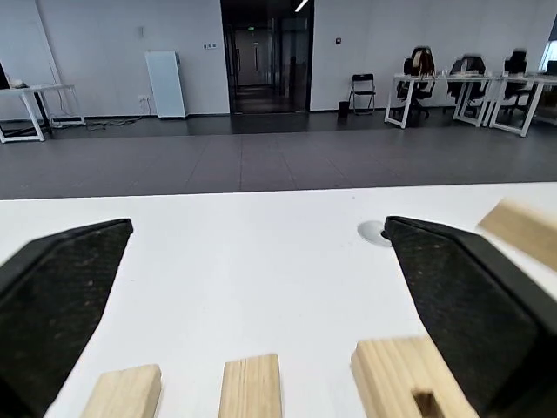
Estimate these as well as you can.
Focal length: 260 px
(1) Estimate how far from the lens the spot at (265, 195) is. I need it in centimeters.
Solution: 48 cm.
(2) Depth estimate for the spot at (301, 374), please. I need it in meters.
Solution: 0.19 m.
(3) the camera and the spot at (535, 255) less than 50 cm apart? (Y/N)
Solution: Y.
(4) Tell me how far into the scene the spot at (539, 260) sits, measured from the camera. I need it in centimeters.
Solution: 28 cm.
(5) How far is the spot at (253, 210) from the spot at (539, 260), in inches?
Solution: 14 in.
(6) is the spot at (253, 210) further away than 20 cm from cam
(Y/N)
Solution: Y.
